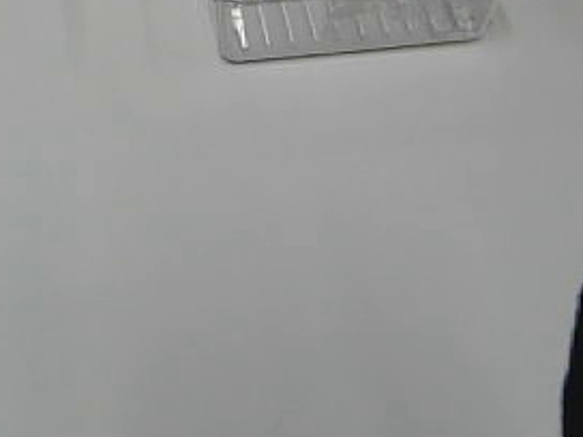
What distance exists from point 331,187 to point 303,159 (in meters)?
0.018

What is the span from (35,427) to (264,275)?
10.3 cm

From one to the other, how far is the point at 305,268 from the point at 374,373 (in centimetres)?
4.8

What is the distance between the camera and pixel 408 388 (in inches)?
15.55

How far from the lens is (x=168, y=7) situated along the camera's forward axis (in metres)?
0.491

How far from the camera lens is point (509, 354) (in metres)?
0.407

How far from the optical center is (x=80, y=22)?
481mm

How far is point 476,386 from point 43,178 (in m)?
0.184

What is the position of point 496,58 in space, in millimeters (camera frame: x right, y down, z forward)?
(91, -72, 489)

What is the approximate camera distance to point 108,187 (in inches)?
16.96

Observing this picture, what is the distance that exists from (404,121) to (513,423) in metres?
0.135

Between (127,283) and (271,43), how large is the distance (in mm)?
134

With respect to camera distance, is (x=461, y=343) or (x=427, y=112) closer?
(x=461, y=343)

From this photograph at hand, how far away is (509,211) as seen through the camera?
0.443 metres

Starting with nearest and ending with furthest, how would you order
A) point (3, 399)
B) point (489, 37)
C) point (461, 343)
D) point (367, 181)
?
point (3, 399), point (461, 343), point (367, 181), point (489, 37)

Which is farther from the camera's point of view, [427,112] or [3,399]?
[427,112]

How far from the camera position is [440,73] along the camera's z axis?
0.481 metres

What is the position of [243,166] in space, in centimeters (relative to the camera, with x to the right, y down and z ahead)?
(-2.0, -2.2, 44.3)

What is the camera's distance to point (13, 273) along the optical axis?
0.405 meters

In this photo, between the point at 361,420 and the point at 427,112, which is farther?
the point at 427,112

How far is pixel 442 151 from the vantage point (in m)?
0.457

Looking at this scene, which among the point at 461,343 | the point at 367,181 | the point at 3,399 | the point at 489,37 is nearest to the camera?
the point at 3,399

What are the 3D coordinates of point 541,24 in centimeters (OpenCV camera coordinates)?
(11.4, -9.0, 50.3)
